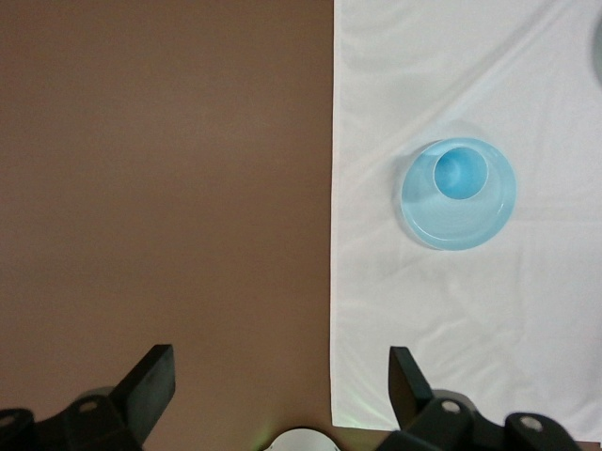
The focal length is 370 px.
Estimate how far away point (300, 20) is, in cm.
56.3
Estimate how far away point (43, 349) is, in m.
0.699
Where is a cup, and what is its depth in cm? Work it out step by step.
Position in the image: (460, 175)
Edge pixels: (401, 194), (515, 194)
Apparent size = 515 − 401 = 114 px
True size ≈ 18.4 cm
Distance = focal length × true size ÷ apparent size = 370 × 18.4 ÷ 114 = 59.7 cm
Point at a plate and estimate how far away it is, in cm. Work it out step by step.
Position in the image: (462, 224)
Edge pixels: (401, 194), (515, 194)
Apparent size = 515 − 401 = 114 px
True size ≈ 18.4 cm
Distance = focal length × true size ÷ apparent size = 370 × 18.4 ÷ 114 = 59.7 cm
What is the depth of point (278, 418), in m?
0.700
